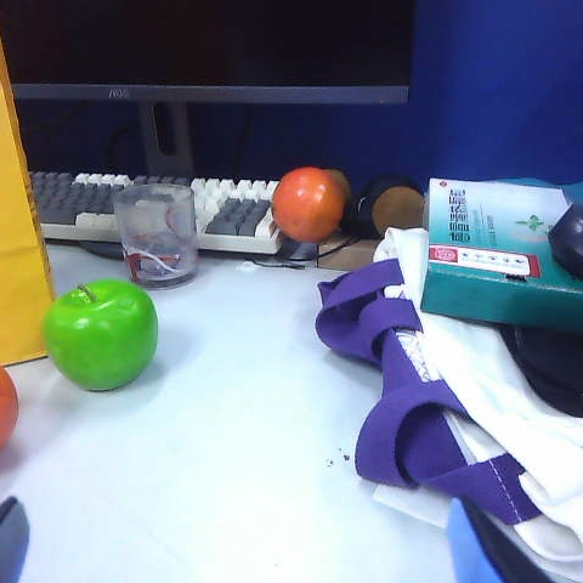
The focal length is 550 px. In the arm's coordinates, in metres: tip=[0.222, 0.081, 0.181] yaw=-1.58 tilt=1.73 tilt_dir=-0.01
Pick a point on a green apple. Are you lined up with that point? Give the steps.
Green apple: pixel (101, 334)
Spot straight below the gripper: below the picture
Offset right in the picture ≈ -0.127 m
Offset up in the picture ≈ 0.260 m
Picture right, in the arm's axes = (cos(yaw), sin(yaw)) = (cos(-1.58), sin(-1.58)) = (-0.009, -1.000)
Picture up, in the arm's axes = (-sin(yaw), cos(yaw)) = (1.000, -0.009)
Move = offset right · picture right + offset up · picture up = -0.127 · (-0.009, -1.000) + 0.260 · (1.000, -0.009) = (0.261, 0.125) m
New position = tip + move = (0.222, 0.081) + (0.261, 0.125) = (0.483, 0.206) m
Length of the move = √(0.261² + 0.125²) = 0.289 m
Lined up (within 0.02 m)? 0.289 ≥ 0.02, so no
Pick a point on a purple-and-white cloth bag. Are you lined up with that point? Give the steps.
Purple-and-white cloth bag: pixel (465, 401)
Spot straight below the gripper: below the picture
Offset right in the picture ≈ 0.099 m
Offset up in the picture ≈ 0.189 m
Picture right, in the arm's axes = (cos(yaw), sin(yaw)) = (cos(-1.58), sin(-1.58)) = (-0.009, -1.000)
Picture up, in the arm's axes = (-sin(yaw), cos(yaw)) = (1.000, -0.009)
Move = offset right · picture right + offset up · picture up = 0.099 · (-0.009, -1.000) + 0.189 · (1.000, -0.009) = (0.188, -0.101) m
New position = tip + move = (0.222, 0.081) + (0.188, -0.101) = (0.410, -0.020) m
Length of the move = √(0.188² + (-0.101)²) = 0.213 m
Lined up (within 0.02 m)? 0.213 ≥ 0.02, so no
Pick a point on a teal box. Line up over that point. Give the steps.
Teal box: pixel (502, 249)
Spot straight below the gripper: below the picture
Offset right in the picture ≈ 0.145 m
Offset up in the picture ≈ 0.287 m
Picture right, in the arm's axes = (cos(yaw), sin(yaw)) = (cos(-1.58), sin(-1.58)) = (-0.009, -1.000)
Picture up, in the arm's axes = (-sin(yaw), cos(yaw)) = (1.000, -0.009)
Move = offset right · picture right + offset up · picture up = 0.145 · (-0.009, -1.000) + 0.287 · (1.000, -0.009) = (0.286, -0.148) m
New position = tip + move = (0.222, 0.081) + (0.286, -0.148) = (0.508, -0.067) m
Length of the move = √(0.286² + (-0.148)²) = 0.322 m
Lined up before the move (within 0.02 m)? 0.322 ≥ 0.02, so no
